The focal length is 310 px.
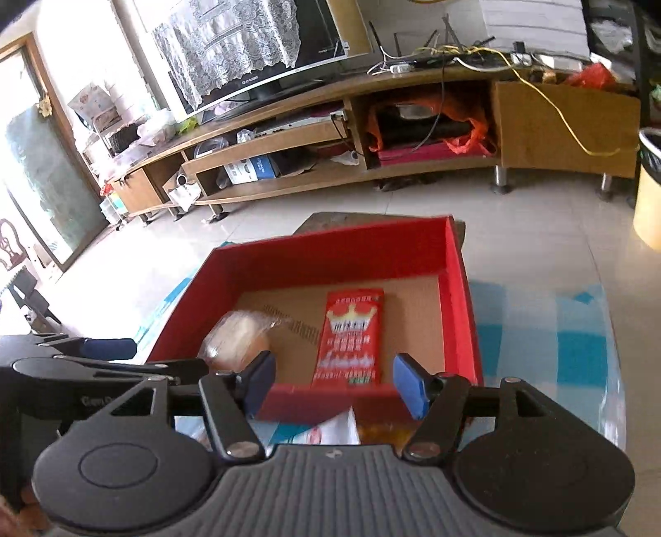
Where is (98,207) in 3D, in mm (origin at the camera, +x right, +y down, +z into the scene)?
(-2165, -724, 2168)

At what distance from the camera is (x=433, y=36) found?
0.77 m

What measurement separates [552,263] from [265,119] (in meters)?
0.90

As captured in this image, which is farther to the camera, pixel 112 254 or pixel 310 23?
pixel 112 254

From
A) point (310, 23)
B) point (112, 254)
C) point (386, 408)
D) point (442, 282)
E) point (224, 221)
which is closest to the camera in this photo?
point (386, 408)

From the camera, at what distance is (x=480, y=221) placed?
769 mm

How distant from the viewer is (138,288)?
3.793ft

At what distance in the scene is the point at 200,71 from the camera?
36.50 inches

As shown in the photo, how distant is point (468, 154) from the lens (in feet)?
2.47

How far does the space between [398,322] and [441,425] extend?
0.776 ft

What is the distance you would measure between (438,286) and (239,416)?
0.926ft

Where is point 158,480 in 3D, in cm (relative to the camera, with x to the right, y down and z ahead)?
(-3.2, 3.5, 4.1)

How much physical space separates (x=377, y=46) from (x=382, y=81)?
33.1 cm

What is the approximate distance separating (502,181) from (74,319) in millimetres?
2063

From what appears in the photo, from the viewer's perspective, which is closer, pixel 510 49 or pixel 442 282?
pixel 442 282

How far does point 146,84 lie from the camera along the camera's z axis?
1.20 m

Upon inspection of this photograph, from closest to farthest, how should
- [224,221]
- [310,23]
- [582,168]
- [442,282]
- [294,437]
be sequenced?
1. [294,437]
2. [442,282]
3. [582,168]
4. [310,23]
5. [224,221]

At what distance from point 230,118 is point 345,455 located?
1230 millimetres

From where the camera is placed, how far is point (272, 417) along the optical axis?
0.796 feet

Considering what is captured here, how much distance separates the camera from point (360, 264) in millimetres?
338

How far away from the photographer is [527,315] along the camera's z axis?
0.25m

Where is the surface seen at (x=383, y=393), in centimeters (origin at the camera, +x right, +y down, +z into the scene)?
(3.0, 6.3, 17.3)

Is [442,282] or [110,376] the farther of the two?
[442,282]
